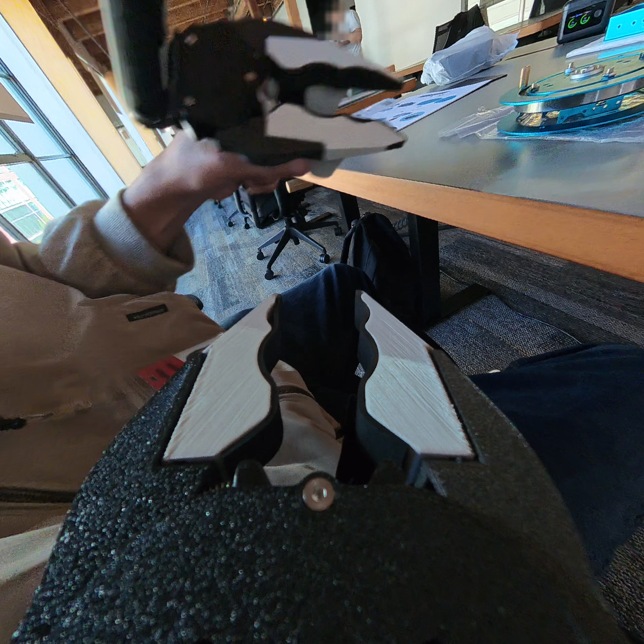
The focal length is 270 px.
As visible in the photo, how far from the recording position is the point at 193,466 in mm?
60

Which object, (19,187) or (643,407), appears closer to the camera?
(643,407)

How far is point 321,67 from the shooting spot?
7.57 inches

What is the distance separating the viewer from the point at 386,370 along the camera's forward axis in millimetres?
85

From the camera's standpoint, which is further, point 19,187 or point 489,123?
point 19,187

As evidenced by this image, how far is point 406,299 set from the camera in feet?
3.522

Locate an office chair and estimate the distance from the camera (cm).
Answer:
(289, 223), 195.2 cm

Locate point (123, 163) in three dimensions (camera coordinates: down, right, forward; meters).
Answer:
(-2.230, -2.796, 3.801)

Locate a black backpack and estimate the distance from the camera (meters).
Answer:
[376,244], 1.000 meters

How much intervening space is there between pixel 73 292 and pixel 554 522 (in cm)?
33.8

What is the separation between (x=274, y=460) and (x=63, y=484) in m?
0.144

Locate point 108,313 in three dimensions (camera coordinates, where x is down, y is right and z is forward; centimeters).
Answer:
(-0.8, -19.2, 24.3)

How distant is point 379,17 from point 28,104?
5.676m

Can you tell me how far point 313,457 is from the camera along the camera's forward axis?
0.133m

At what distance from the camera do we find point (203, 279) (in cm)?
222.7

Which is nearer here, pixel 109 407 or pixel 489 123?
pixel 109 407

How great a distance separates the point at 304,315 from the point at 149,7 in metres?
0.308

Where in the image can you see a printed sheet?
(414, 104)

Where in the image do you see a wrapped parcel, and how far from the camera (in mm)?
(467, 55), 595 mm

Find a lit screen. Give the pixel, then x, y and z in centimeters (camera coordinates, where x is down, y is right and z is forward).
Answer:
[582,17], at (-58.4, 49.9, 51.8)

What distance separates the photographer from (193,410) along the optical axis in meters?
0.072

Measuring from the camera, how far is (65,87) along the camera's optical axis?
3.230 metres
